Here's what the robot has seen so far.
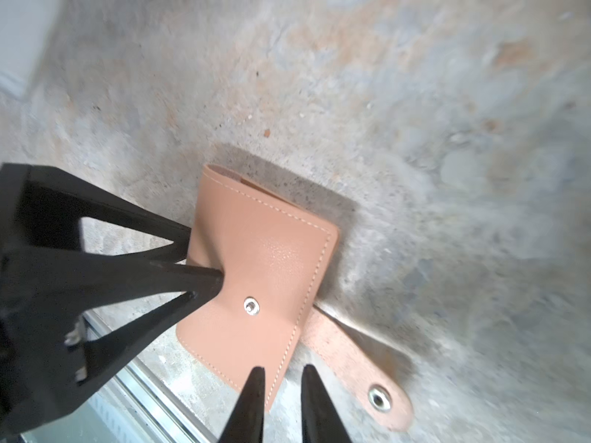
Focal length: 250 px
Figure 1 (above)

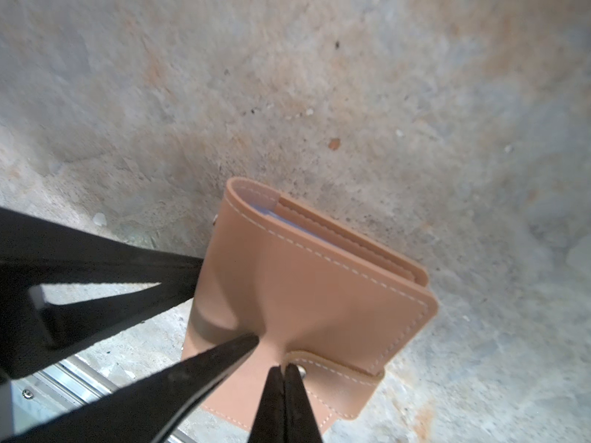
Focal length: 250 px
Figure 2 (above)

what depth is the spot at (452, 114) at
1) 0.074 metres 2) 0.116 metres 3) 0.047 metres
1)
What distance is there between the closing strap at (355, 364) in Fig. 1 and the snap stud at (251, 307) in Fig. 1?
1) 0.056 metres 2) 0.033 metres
1)
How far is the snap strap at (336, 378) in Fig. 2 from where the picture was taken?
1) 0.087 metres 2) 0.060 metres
1)
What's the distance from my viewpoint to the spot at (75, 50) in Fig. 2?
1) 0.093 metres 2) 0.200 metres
1)
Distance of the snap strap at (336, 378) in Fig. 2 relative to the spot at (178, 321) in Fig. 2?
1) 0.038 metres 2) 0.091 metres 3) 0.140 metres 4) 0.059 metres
2)
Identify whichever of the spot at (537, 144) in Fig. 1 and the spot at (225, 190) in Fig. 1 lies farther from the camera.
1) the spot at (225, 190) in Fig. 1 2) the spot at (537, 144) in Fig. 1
1)
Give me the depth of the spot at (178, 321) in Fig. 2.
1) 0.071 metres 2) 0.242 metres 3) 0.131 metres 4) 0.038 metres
3)
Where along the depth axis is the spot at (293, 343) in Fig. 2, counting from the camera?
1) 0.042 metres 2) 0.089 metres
2)
